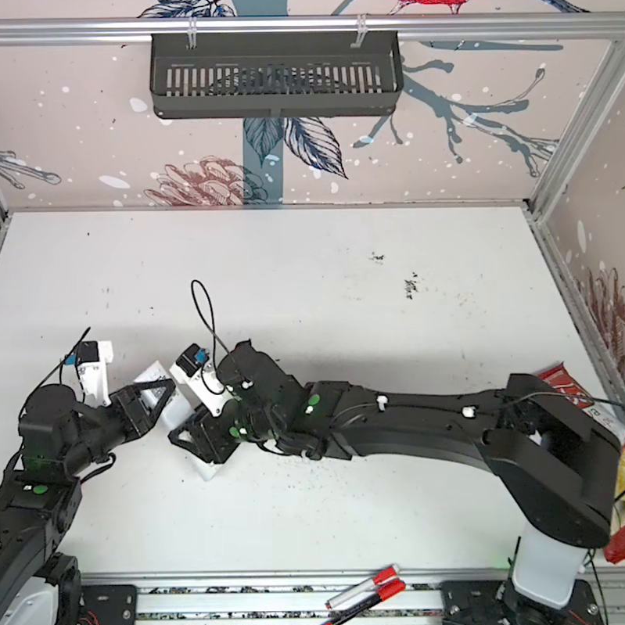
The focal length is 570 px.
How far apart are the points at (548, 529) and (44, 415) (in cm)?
51.6
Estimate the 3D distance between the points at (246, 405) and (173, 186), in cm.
68.9
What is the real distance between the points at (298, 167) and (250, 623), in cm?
82.9
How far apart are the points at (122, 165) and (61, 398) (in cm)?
64.6
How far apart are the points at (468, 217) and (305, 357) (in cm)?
51.8
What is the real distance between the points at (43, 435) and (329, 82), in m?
0.808
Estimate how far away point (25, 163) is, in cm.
121.2
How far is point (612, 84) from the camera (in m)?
1.023
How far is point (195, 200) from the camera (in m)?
1.286
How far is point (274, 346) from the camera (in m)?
1.020
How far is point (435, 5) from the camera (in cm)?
95.7
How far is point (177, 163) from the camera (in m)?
1.220
